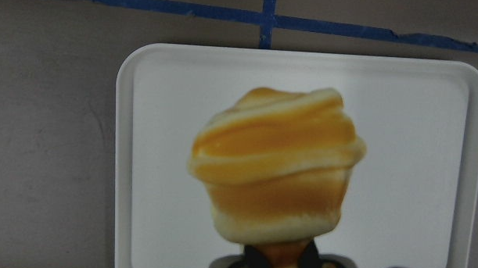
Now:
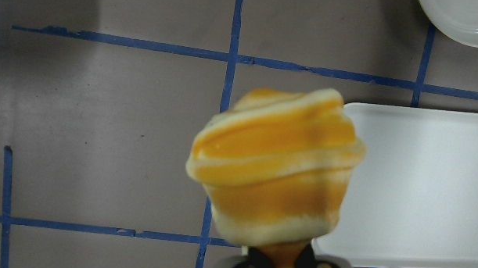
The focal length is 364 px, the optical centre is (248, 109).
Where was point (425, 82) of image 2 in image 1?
[277, 12]
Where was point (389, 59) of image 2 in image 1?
out of view
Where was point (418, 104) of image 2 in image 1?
[270, 45]
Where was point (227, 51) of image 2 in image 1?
out of view
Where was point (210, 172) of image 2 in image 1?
moved
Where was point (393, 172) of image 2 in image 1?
hidden
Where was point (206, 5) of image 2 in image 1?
out of view
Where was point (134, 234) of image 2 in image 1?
out of view
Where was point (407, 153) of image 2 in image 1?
hidden
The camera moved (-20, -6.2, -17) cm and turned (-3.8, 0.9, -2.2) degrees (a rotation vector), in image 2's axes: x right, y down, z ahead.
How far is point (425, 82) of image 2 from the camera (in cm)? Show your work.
Match in image 1: (277, 12)
Lens distortion: small
Corrected for the turn = (277, 12) rotated by (3.8, -0.9, 2.2) degrees = (276, -13)
Parallax in x = 276 − 425 = -149 px
Pixels from centre = 276 − 248 = 28 px
Depth = (focal length × move right − pixels from centre × move ahead) / parallax = (364 × (-20) − 28 × (-17)) / (-149) = (-7280 − (-476)) / (-149) = -6804 / (-149) = 45.7 cm
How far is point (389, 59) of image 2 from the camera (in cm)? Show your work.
Match in image 1: out of view, so can't triangulate
Depth by eye ≈ 44.8 cm
